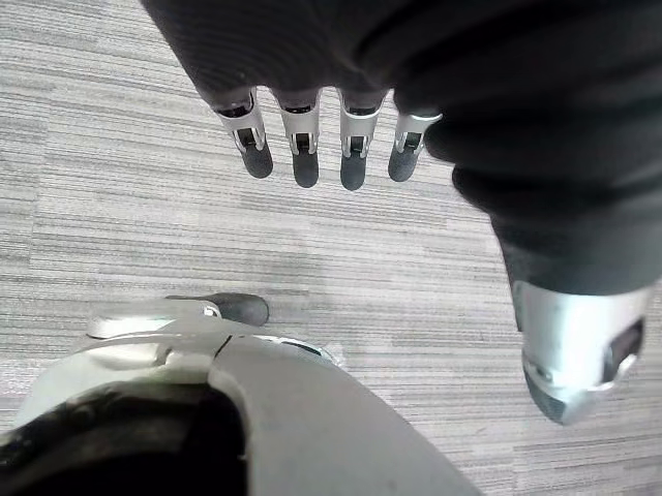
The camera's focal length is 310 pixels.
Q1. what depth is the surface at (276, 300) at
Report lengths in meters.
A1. Around 0.604 m.

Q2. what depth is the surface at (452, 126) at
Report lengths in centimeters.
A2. Around 6.7 cm.

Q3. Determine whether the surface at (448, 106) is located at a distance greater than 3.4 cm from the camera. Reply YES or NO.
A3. YES.

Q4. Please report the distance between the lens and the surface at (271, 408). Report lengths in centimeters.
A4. Around 9.6 cm.

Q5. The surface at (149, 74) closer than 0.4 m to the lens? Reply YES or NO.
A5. NO.

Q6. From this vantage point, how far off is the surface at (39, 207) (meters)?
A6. Around 0.517 m.

